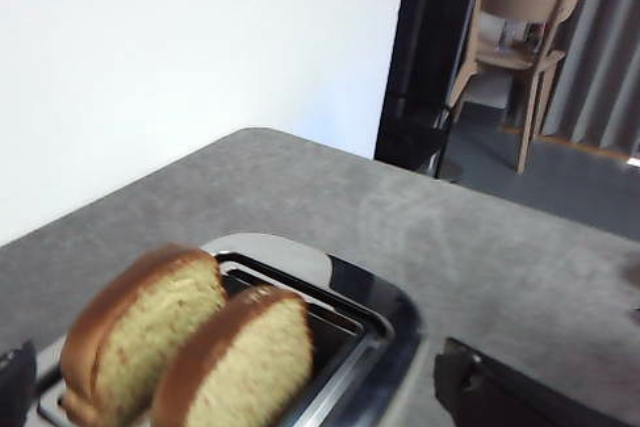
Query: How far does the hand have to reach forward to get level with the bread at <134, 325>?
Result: Roughly 13.3 cm.
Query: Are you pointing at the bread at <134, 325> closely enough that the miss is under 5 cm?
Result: No.
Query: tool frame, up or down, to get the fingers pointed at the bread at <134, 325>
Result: Down.
